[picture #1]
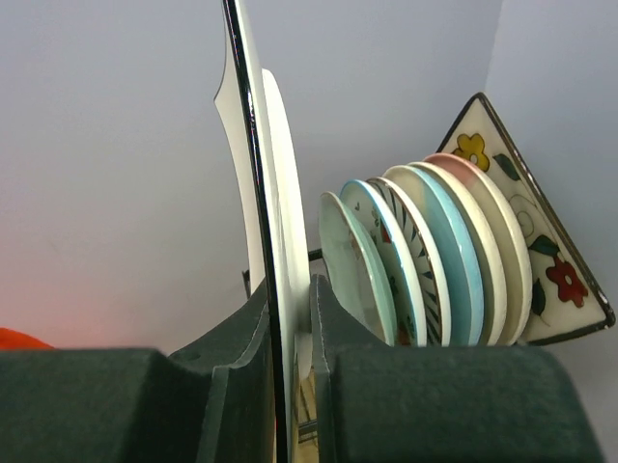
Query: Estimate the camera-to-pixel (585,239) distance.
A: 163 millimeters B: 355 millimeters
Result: B
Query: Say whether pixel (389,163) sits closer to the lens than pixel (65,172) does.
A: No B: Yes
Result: A
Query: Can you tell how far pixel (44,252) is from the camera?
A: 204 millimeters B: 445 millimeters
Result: B
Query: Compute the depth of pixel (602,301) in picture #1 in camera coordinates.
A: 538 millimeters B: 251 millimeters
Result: B
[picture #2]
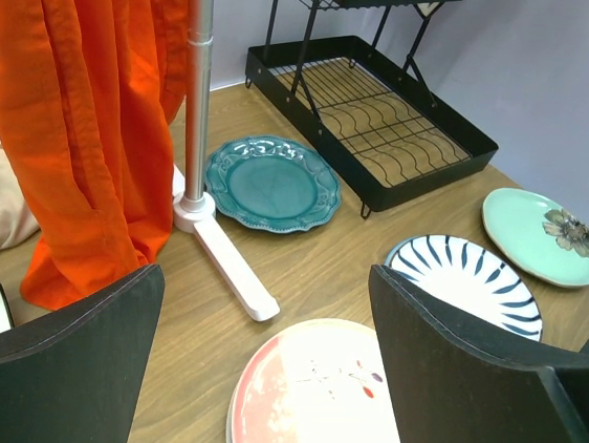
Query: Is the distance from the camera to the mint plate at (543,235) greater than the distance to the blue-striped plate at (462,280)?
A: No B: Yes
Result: B
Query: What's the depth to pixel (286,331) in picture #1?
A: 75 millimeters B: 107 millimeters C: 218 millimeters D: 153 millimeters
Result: B
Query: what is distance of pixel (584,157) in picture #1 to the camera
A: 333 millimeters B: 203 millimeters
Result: A
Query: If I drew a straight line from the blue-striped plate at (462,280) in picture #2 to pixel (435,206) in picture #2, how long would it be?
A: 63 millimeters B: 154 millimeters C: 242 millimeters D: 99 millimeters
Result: B
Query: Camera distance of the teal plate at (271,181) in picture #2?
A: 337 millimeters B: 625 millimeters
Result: B
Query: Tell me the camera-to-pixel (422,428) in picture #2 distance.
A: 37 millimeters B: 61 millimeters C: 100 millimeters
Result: C
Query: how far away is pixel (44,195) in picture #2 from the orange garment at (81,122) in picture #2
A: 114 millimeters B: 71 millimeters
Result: B
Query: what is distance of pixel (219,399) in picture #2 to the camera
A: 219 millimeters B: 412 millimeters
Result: B
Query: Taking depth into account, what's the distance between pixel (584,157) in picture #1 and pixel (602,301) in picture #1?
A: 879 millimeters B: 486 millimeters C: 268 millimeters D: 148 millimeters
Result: D
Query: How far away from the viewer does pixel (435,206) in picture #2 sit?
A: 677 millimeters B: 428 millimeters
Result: A
